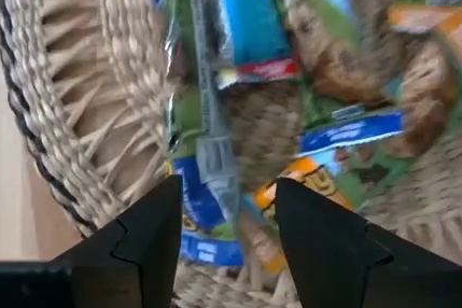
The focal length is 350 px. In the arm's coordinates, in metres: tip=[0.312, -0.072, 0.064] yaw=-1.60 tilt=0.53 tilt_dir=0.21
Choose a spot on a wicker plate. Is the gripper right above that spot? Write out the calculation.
Wicker plate: at (78, 22)
Going straight down, the gripper lands at: (243, 194)
Error right in the image ≈ -0.092 m
Error up in the image ≈ 0.095 m
Image right, in the arm's axes = (cos(yaw), sin(yaw)) = (cos(-1.60), sin(-1.60)) = (-0.029, -1.000)
Image up, in the arm's axes = (-sin(yaw), cos(yaw)) = (1.000, -0.029)
Move = error right × image right + error up × image up = -0.092 × (-0.029, -1.000) + 0.095 × (1.000, -0.029) = (0.098, 0.089) m
Goal = tip + move = (0.312, -0.072) + (0.098, 0.089) = (0.410, 0.017) m
Length of the move = √(0.098² + 0.089²) = 0.132 m
Lined up (within 0.02 m)? 0.132 ≥ 0.02, so no
